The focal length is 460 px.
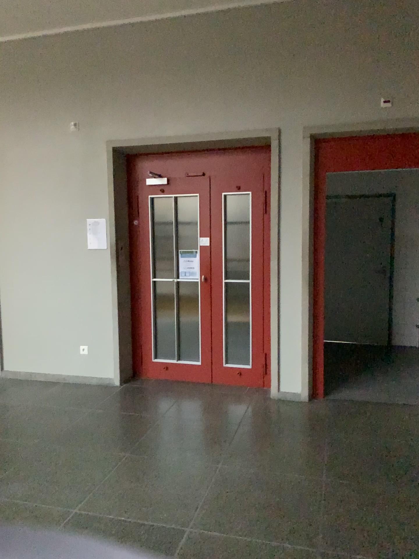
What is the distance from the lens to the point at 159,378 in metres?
4.87

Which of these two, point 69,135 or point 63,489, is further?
point 69,135

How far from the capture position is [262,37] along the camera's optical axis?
411 cm

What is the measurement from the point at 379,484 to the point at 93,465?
1.82m

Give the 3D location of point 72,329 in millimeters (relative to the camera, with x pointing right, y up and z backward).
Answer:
(-1441, -594, -4879)

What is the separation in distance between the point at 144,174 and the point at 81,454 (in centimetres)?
274

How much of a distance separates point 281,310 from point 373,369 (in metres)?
1.50

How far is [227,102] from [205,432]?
288cm

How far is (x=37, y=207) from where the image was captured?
4.86m

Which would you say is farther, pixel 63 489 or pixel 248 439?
pixel 248 439

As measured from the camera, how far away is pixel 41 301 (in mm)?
4918

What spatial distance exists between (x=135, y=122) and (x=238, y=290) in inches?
76.3

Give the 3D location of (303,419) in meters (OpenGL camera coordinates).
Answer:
(0.78, -1.20, -3.81)

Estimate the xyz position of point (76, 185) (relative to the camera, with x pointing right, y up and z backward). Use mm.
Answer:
(-1352, 897, -4730)

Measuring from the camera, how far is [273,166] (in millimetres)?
4168

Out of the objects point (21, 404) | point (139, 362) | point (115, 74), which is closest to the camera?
point (21, 404)

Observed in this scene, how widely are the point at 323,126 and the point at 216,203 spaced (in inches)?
48.4

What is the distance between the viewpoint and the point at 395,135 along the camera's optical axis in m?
3.95

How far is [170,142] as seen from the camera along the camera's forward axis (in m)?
4.42

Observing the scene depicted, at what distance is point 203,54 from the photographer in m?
4.26

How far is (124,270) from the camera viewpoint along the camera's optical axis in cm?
475

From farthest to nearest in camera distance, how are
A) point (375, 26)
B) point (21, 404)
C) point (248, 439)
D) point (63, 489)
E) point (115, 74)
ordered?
point (115, 74), point (21, 404), point (375, 26), point (248, 439), point (63, 489)

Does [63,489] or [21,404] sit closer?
[63,489]
